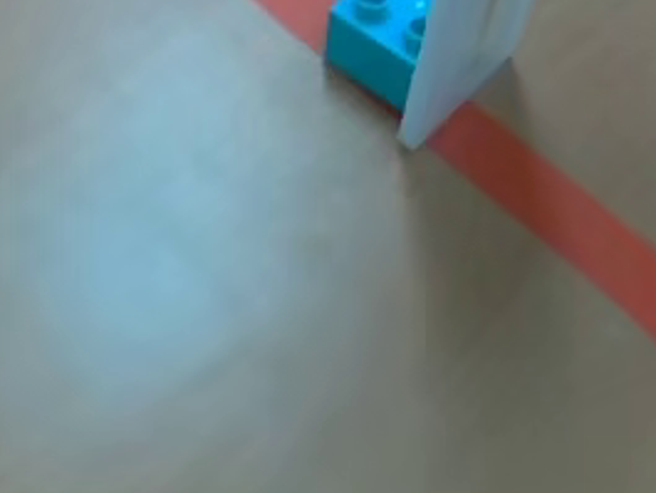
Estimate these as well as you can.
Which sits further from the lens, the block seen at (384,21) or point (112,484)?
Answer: the block seen at (384,21)
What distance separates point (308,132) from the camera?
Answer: 248 mm or so.
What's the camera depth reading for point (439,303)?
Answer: Its depth is about 231 mm.
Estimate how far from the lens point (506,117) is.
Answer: Its depth is about 256 mm.
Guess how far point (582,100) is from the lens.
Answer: It's 261 mm away.
